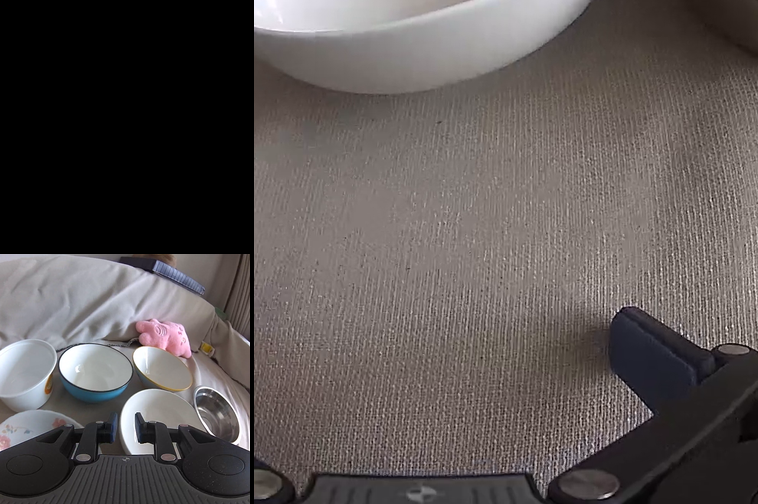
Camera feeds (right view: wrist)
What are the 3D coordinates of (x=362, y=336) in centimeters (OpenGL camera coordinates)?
(-4.5, -2.8, -17.9)

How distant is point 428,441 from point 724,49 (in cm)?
17.8

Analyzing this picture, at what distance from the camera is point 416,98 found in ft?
0.72

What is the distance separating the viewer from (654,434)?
0.07 metres

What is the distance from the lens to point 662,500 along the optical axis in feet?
0.19

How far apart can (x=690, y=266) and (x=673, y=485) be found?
122 mm

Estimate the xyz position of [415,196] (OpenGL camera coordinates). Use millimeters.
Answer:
(-32, 20, -201)

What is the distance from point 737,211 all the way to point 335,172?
0.15 m

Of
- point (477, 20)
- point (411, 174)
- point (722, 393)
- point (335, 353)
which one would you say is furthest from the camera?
point (411, 174)

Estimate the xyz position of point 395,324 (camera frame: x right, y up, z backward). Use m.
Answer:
(-0.035, -0.023, -0.180)

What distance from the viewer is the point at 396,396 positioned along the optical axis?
0.556 ft

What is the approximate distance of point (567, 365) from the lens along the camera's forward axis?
0.548 ft

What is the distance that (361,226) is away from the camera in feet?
0.65

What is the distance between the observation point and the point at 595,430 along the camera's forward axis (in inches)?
6.20

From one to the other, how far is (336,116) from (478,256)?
0.294ft

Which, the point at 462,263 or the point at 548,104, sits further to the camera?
the point at 548,104

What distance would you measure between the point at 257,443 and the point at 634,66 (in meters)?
0.19

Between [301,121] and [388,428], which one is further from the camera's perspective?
[301,121]

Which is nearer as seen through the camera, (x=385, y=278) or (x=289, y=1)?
(x=385, y=278)

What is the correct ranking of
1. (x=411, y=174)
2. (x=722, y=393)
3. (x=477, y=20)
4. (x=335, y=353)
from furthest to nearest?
(x=411, y=174), (x=335, y=353), (x=477, y=20), (x=722, y=393)

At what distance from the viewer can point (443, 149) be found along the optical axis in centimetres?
20.8

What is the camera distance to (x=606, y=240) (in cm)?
18.3

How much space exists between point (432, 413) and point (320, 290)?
59 mm
